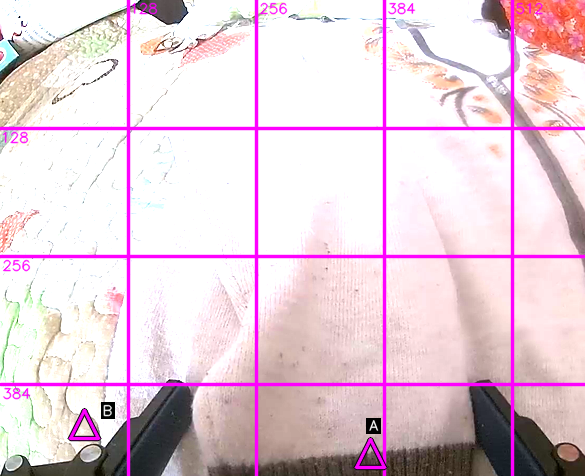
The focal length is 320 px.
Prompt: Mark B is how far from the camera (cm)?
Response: Depth: 9.7 centimeters.

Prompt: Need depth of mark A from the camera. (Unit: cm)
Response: Close to 7.5 centimeters.

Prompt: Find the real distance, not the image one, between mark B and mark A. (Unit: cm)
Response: ~11.4 centimeters

